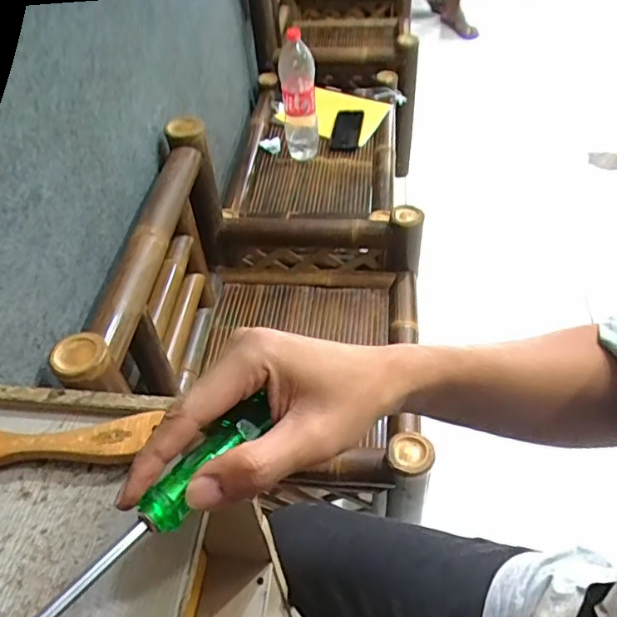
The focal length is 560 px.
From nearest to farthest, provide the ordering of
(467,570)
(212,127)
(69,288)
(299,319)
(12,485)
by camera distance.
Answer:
1. (12,485)
2. (467,570)
3. (69,288)
4. (299,319)
5. (212,127)

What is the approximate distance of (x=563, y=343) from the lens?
15.51 inches

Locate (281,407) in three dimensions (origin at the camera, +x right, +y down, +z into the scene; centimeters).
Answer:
(-1.3, 4.9, 27.7)

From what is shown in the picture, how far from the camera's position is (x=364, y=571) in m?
0.631

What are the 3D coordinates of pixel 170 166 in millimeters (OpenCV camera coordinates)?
(-240, -248, 974)

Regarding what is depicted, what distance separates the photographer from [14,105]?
0.652 metres

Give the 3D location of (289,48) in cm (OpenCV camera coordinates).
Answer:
(-4.0, -55.5, 119.3)

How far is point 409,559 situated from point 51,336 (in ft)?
1.715

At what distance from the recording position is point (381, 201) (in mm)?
1363

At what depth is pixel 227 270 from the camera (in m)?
1.193

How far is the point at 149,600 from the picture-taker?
292 mm

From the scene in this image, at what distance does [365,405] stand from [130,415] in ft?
0.518

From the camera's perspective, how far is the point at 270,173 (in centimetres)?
140.4

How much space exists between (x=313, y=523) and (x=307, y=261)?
669mm

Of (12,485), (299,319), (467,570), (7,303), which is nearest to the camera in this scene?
(12,485)

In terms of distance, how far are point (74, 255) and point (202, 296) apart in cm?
36.0

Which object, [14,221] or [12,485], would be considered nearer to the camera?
[12,485]

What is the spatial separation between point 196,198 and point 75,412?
710 mm

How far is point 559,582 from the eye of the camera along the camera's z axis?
52.9 cm

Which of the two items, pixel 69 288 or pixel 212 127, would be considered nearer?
pixel 69 288

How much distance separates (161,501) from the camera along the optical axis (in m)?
0.251

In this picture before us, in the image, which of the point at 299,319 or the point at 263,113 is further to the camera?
the point at 263,113

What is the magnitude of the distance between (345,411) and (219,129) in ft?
4.005
